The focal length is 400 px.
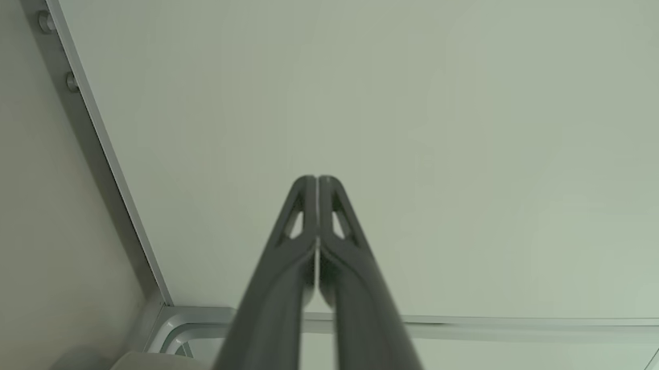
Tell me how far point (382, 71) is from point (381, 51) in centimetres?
3.0

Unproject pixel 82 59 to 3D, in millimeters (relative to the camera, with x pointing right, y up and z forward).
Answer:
(-389, 199, 582)

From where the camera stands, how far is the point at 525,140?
2.034 ft

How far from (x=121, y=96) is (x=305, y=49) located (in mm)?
315

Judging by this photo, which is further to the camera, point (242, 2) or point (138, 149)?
point (138, 149)

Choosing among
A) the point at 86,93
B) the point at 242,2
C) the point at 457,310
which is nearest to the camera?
the point at 242,2

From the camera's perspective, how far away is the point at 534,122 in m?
0.602

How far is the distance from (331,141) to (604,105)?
401mm

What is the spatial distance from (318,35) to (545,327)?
76.5 centimetres

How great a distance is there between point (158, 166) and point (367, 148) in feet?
1.225

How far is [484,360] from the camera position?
92.0 centimetres

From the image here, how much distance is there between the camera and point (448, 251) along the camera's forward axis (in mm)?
766

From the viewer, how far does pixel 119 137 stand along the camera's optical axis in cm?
66.0

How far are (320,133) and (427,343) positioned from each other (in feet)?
1.821

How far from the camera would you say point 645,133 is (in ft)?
1.956

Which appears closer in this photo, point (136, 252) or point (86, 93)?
point (86, 93)

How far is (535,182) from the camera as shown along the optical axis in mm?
661

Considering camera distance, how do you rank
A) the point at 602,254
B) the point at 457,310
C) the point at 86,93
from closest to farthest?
1. the point at 86,93
2. the point at 602,254
3. the point at 457,310

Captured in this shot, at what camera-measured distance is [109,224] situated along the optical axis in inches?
30.99

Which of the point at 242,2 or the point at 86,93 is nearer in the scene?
the point at 242,2

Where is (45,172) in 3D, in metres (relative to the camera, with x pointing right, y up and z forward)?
(-0.469, 0.020, 0.613)

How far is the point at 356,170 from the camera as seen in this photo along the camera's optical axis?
2.222ft

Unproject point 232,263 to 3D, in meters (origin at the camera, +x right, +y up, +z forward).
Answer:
(-0.202, -0.164, 0.819)
